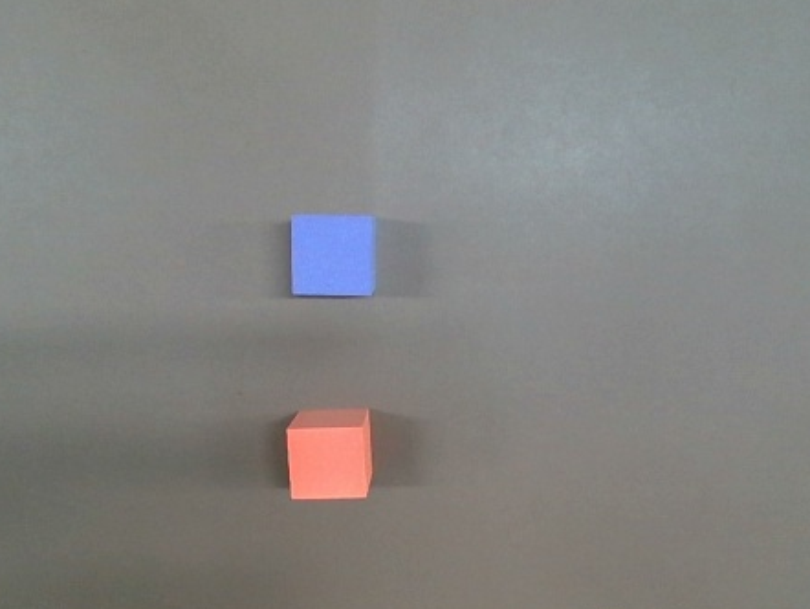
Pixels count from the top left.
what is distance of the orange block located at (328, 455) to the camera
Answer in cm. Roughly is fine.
Somewhere near 57 centimeters.
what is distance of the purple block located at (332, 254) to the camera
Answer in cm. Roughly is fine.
Somewhere near 53 centimeters.
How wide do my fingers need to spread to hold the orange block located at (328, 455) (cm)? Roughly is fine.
I'd put it at 7 centimeters.
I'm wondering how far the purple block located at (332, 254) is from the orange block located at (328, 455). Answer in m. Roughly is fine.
About 0.16 meters.
